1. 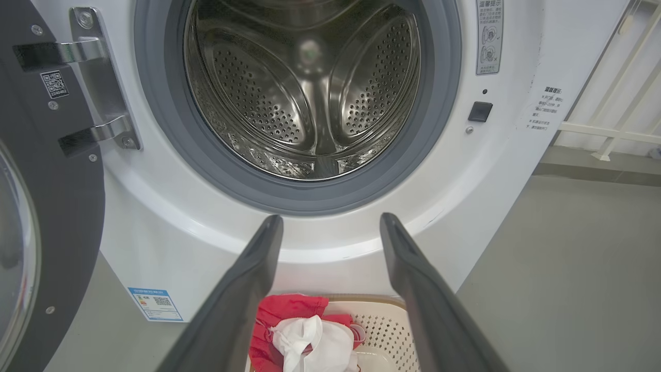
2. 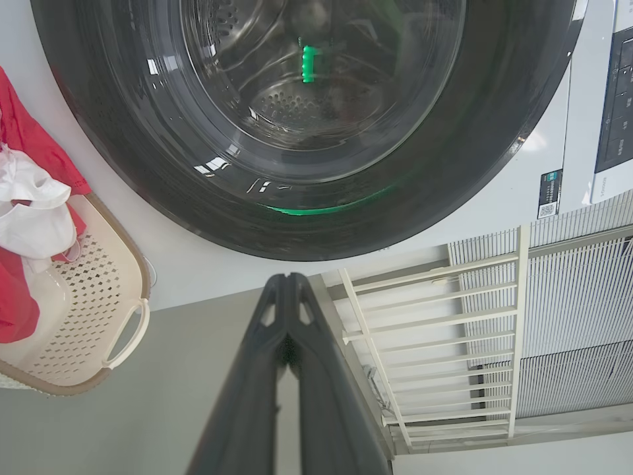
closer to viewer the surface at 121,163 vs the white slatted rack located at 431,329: surface at 121,163
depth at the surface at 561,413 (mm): 2041
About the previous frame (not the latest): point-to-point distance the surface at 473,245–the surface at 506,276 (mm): 552
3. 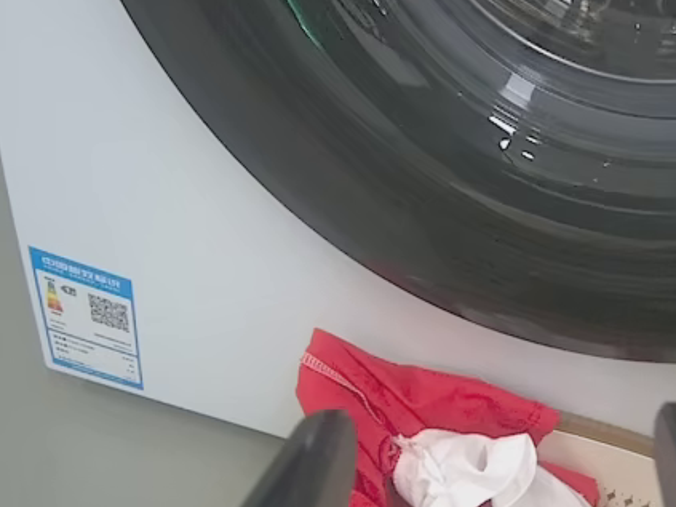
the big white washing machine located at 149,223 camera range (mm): 482
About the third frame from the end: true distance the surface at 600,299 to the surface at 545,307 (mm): 263
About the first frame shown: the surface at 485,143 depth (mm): 302
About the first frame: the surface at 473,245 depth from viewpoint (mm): 373
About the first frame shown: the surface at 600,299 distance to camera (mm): 754
